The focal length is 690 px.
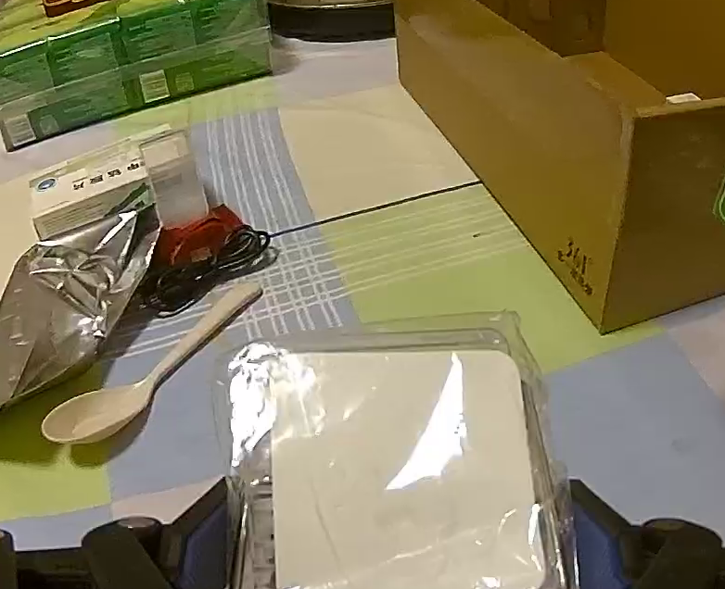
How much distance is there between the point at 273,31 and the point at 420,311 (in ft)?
1.493

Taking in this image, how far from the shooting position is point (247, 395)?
5.58 inches

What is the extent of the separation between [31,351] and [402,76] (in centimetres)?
38.4

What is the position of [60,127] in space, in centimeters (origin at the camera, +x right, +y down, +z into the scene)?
(-27.4, -15.3, 57.5)

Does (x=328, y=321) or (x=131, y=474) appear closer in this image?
(x=131, y=474)

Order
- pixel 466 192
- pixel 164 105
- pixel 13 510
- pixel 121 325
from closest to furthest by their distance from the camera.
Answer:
pixel 13 510 < pixel 121 325 < pixel 466 192 < pixel 164 105

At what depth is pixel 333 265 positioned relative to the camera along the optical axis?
410mm

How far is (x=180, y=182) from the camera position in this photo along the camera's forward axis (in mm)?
395

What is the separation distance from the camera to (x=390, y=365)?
0.474 ft

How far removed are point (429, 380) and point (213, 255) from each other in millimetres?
289

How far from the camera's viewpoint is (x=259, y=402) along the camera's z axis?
14.1 cm

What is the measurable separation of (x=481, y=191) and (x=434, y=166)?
0.044m

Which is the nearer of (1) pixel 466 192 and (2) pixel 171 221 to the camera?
(2) pixel 171 221

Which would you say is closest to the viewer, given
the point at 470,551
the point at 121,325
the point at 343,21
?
the point at 470,551

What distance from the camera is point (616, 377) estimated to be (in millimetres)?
324

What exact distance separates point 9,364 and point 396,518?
0.257 metres

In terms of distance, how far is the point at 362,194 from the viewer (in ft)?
1.522

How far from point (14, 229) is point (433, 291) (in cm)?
31.9

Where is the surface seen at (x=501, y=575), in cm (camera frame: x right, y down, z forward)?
(2.6, 5.3, 12.1)

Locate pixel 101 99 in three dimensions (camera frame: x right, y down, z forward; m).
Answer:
(-0.234, -0.175, 0.572)

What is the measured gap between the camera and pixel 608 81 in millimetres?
566

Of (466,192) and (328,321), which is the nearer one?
(328,321)

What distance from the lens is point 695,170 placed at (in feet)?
0.948
